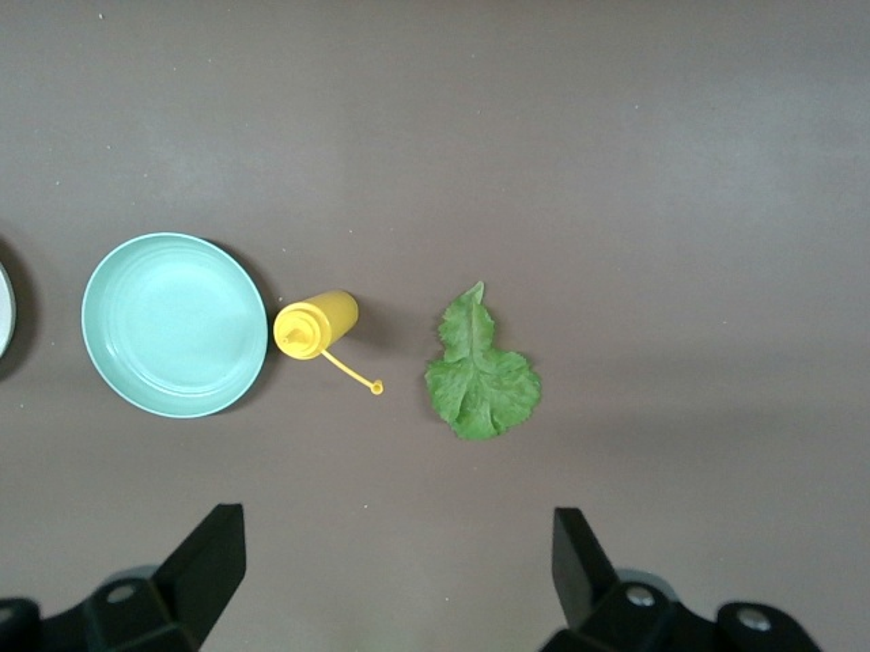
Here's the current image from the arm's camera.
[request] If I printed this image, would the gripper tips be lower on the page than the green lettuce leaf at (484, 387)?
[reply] Yep
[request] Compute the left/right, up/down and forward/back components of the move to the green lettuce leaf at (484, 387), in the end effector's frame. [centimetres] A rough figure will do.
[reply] Right by 6cm / down by 5cm / forward by 40cm
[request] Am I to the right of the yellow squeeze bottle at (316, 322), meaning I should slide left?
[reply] Yep
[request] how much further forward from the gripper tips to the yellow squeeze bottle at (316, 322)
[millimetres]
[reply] 264mm
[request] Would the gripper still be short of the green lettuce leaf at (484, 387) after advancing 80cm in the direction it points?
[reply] Nope
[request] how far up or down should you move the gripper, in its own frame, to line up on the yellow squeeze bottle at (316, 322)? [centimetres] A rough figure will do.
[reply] Up by 3cm
